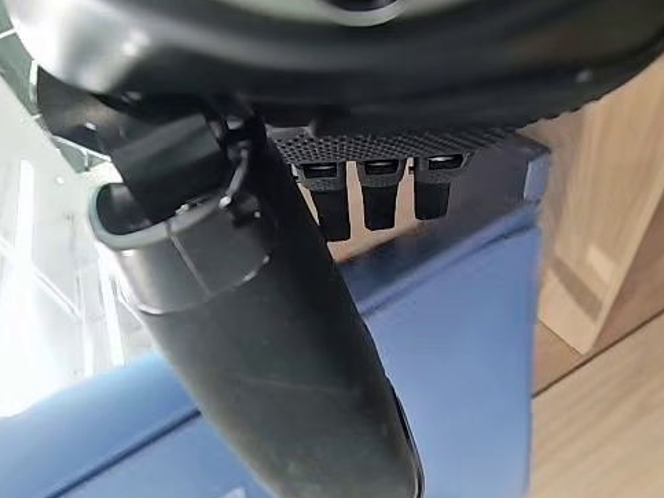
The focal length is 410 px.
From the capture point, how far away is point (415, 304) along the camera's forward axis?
0.16 metres

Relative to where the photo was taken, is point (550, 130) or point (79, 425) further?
point (550, 130)

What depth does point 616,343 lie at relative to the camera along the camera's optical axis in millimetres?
612

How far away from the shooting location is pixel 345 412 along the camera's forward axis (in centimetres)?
8.1

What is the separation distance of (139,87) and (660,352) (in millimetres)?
760

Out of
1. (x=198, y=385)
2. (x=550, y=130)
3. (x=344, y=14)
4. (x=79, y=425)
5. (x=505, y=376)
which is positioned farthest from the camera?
(x=550, y=130)

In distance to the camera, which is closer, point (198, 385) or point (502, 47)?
point (502, 47)

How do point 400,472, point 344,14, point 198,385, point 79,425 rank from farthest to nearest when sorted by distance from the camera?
point 79,425 > point 400,472 > point 198,385 > point 344,14

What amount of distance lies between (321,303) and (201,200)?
1.06 inches

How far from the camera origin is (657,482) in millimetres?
522

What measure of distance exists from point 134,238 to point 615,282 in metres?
0.61

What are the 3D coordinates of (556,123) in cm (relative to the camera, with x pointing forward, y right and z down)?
(49.5, 26.1, -14.6)

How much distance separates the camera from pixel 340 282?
7.9 cm

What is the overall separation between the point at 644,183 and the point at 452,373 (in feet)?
1.26

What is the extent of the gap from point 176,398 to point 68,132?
106 mm

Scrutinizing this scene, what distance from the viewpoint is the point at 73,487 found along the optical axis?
13.7 centimetres

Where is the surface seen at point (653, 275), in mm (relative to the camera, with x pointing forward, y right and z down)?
(655, 507, 43)

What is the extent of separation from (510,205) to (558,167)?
427 millimetres

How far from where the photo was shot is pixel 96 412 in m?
0.14

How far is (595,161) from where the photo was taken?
47.3 cm

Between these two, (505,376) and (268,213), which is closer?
(268,213)

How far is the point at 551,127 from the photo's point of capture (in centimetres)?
50.3

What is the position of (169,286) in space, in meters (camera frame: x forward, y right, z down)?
(0.063, -0.025, 0.006)
